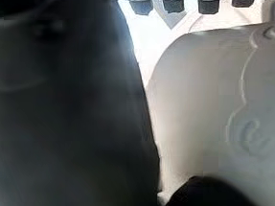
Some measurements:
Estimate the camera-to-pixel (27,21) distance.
5.1 cm

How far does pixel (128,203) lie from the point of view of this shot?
6.7 cm

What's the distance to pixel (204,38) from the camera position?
8.8 cm

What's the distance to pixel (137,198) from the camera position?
6.8 cm

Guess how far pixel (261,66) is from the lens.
6.6 cm

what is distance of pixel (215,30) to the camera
9.2 cm

